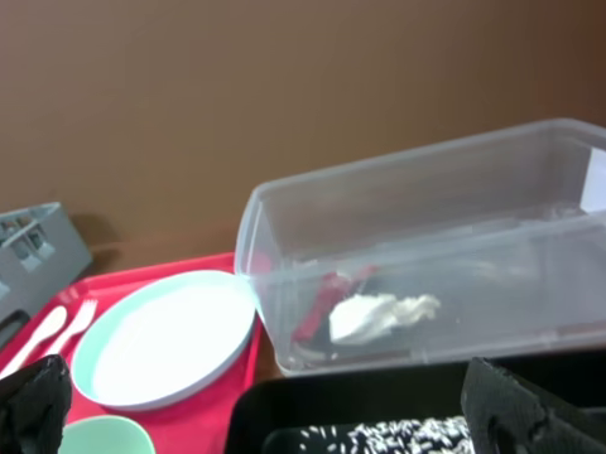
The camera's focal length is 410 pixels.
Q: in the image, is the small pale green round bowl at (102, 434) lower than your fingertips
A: yes
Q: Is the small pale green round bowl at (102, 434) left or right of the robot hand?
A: left
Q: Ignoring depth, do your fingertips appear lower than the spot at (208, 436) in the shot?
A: no
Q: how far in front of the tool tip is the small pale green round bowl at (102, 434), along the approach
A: 0.116 meters
